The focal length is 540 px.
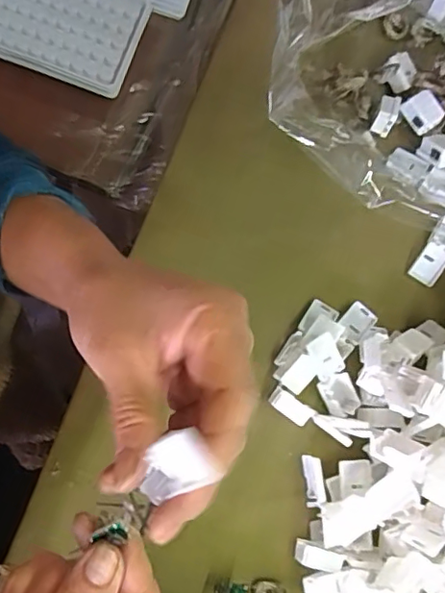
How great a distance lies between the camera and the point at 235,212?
409 millimetres

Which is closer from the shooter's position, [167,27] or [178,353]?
[178,353]

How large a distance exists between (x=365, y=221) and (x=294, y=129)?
93 millimetres

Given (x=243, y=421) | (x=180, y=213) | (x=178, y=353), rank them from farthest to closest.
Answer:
(x=180, y=213) > (x=178, y=353) > (x=243, y=421)

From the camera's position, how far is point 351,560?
34.0 cm

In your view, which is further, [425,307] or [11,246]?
[425,307]

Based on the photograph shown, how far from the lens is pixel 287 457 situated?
1.179ft

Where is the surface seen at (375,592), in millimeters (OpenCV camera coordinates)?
(85, 169, 317)

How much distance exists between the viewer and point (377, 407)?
0.366m

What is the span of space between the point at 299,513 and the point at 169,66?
1.176 feet

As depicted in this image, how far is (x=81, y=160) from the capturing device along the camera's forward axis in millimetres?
426

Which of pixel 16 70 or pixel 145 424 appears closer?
pixel 145 424

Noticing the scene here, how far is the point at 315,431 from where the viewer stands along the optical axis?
0.358m

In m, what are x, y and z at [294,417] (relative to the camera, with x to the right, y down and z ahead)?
(0.044, 0.078, 0.353)

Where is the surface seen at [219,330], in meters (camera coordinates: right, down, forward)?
(-0.002, 0.014, 0.216)

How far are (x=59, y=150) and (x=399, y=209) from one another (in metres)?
0.259

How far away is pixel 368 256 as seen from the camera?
41.4cm

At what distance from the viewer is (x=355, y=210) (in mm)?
408

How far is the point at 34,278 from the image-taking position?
292mm

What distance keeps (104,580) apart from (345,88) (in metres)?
0.364

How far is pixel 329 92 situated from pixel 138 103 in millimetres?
149

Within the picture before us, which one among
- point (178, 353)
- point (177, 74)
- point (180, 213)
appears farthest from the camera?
point (177, 74)

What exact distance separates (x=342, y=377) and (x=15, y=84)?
341 mm
